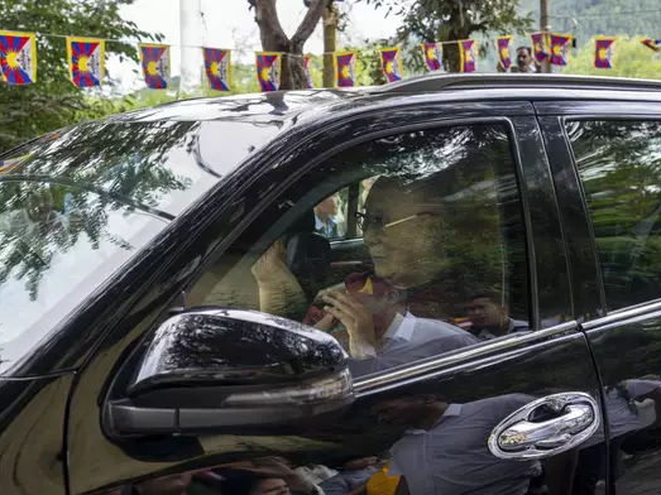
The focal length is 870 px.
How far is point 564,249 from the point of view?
191 cm

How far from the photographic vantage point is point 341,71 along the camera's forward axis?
13382 millimetres

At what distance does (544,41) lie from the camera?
14.9 metres

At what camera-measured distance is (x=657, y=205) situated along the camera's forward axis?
221 cm

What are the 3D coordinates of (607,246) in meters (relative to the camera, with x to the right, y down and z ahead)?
(0.64, 0.00, 2.01)

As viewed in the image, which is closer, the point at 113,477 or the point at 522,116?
the point at 113,477

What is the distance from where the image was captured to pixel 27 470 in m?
1.31

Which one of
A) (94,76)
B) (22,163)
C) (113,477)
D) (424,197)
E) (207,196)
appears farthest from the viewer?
(94,76)

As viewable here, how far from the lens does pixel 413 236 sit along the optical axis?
1.91 m

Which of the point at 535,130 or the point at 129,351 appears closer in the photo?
the point at 129,351

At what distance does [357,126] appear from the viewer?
5.76 ft

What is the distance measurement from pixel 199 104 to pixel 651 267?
3.91ft

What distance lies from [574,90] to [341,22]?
1566cm

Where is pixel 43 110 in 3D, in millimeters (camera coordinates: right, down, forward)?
(-3809, -1821, 11621)

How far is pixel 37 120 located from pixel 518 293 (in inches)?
430

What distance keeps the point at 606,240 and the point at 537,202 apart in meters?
0.22

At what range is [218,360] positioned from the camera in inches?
53.0

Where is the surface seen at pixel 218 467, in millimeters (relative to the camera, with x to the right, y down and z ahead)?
(-180, 353, 1401)

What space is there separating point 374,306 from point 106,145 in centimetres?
74

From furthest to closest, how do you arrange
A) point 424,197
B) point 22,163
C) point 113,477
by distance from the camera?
1. point 22,163
2. point 424,197
3. point 113,477

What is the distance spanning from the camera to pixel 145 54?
11286 millimetres

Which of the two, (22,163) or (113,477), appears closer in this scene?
(113,477)

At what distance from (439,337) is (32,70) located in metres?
9.04
